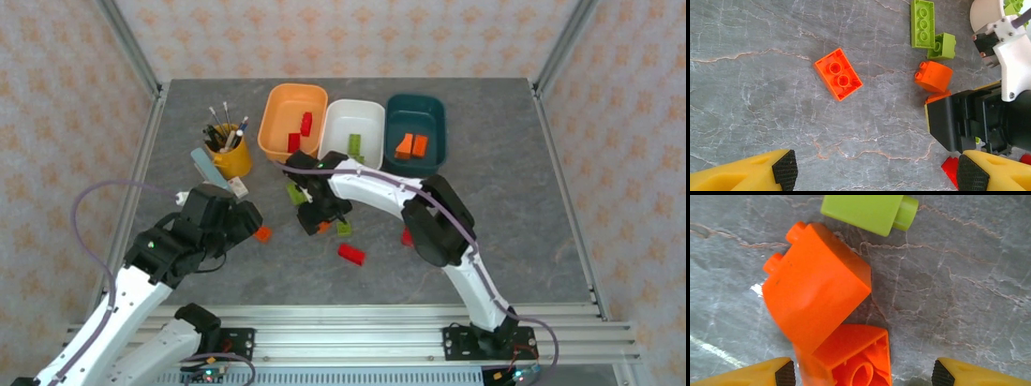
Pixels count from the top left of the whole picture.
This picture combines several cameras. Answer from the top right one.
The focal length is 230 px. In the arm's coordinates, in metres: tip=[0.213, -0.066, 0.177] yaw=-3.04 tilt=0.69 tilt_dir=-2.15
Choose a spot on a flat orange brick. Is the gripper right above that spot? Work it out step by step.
Flat orange brick: at (838, 74)
Where the gripper would land: (806, 118)
Offset right in the image: about 0.030 m
Offset up in the image: about 0.047 m
Image right, in the arm's axes = (cos(yaw), sin(yaw)) = (cos(-3.04), sin(-3.04)) = (-0.995, -0.101)
Image up, in the arm's axes = (-sin(yaw), cos(yaw)) = (0.101, -0.995)
Move = offset right * image right + offset up * image up = 0.030 * (-0.995, -0.101) + 0.047 * (0.101, -0.995) = (-0.025, -0.050) m
New position = tip + move = (0.213, -0.066) + (-0.025, -0.050) = (0.188, -0.116) m
Length of the move = sqrt((-0.025)^2 + (-0.050)^2) = 0.056 m
Lined up (within 0.02 m)? 0.056 >= 0.02, so no
